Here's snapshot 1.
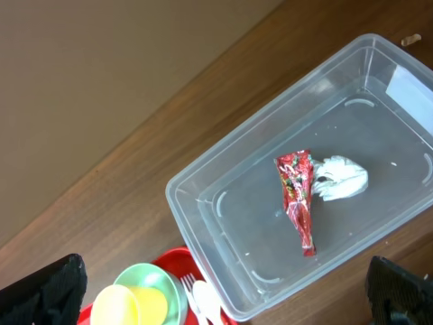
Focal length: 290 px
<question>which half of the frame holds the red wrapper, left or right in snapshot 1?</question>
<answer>right</answer>
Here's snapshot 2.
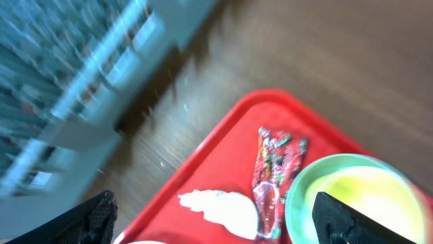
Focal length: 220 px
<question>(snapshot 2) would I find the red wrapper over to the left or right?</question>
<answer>right</answer>
